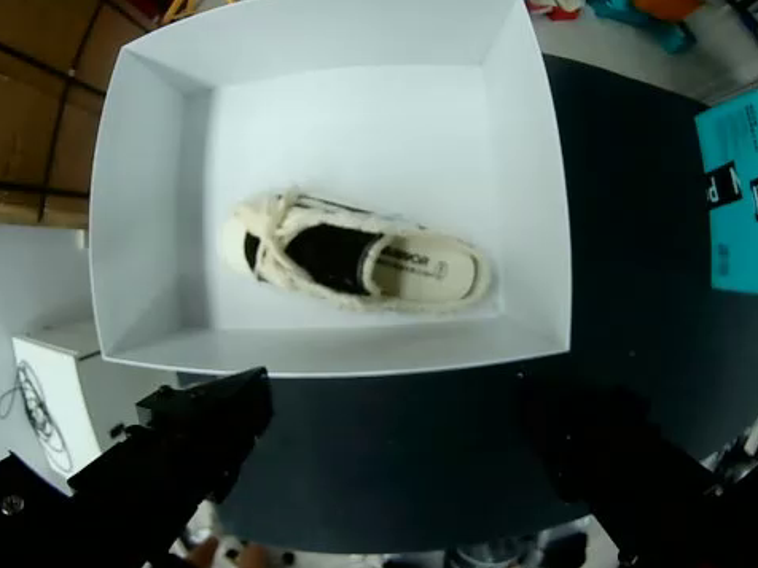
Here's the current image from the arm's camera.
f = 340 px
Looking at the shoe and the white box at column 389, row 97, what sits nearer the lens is the shoe.
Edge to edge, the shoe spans 81 mm.
